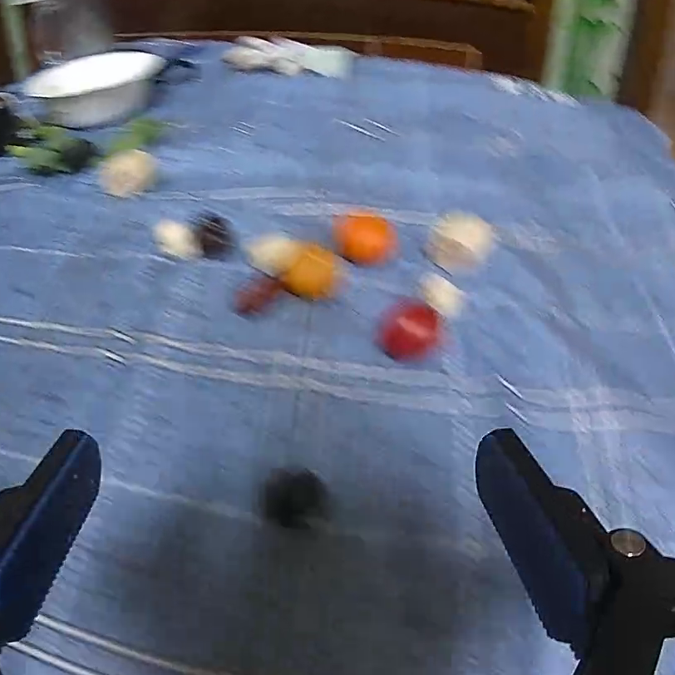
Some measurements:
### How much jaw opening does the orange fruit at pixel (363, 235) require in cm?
3.8 cm

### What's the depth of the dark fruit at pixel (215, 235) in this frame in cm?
31.7 cm

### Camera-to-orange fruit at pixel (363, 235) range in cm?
30.4 cm

